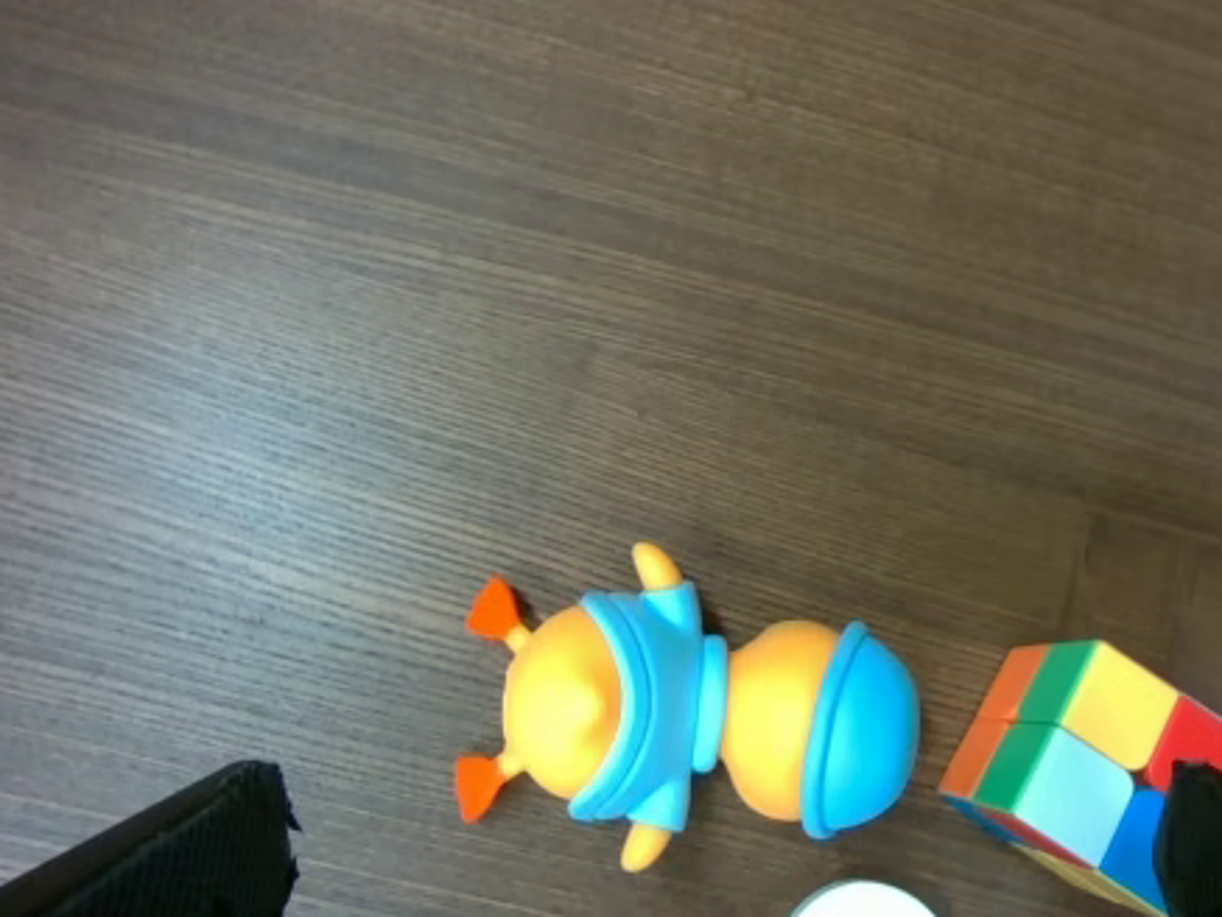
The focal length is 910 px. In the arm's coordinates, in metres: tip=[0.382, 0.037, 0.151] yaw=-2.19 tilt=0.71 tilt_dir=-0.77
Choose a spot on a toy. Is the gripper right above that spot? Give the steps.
Toy: at (636, 705)
Where the gripper would land: (654, 754)
Offset right in the image ≈ -0.005 m
Offset up in the image ≈ 0.012 m
Image right, in the arm's axes = (cos(yaw), sin(yaw)) = (cos(-2.19), sin(-2.19)) = (-0.580, -0.814)
Image up, in the arm's axes = (-sin(yaw), cos(yaw)) = (0.814, -0.580)
Move = offset right × image right + offset up × image up = -0.005 × (-0.580, -0.814) + 0.012 × (0.814, -0.580) = (0.013, -0.003) m
Goal = tip + move = (0.382, 0.037) + (0.013, -0.003) = (0.395, 0.034) m
Distance to move = √(0.013² + (-0.003)²) = 0.013 m
Lined up (within 0.02 m)? 0.013 < 0.02, so yes
